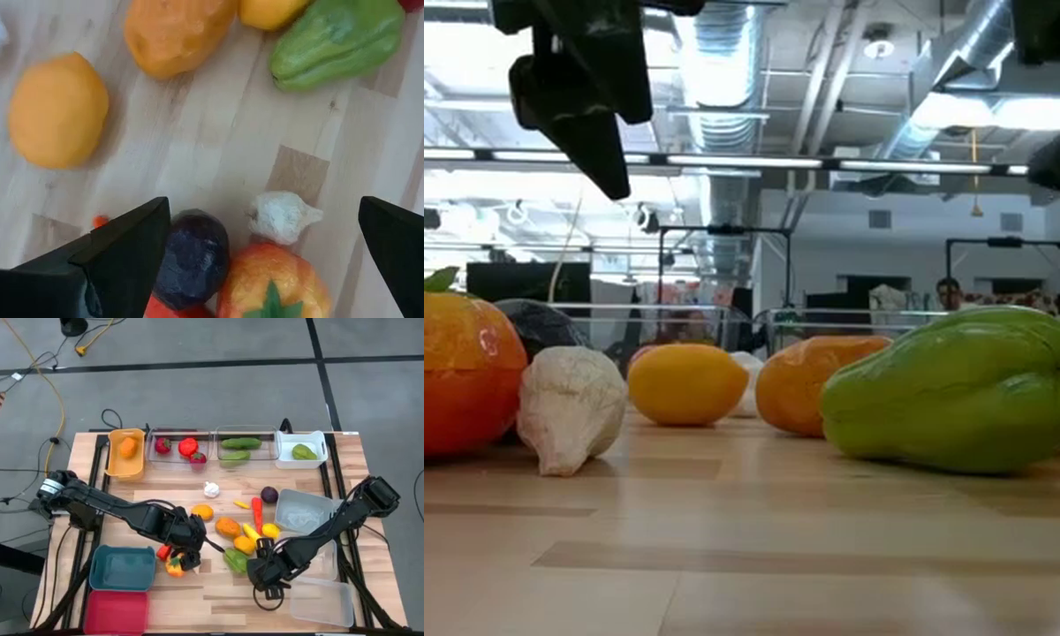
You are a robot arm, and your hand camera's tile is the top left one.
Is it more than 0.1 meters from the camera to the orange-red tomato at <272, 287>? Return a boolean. True
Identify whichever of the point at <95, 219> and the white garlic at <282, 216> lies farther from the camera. The farther one is the point at <95, 219>.
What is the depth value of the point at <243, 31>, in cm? 24.6 centimeters or so.
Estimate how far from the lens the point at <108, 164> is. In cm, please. Somewhere near 24.0 centimeters.
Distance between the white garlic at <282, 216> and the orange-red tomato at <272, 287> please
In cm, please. Around 4.7 centimeters, point to point.
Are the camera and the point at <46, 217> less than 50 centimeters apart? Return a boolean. True
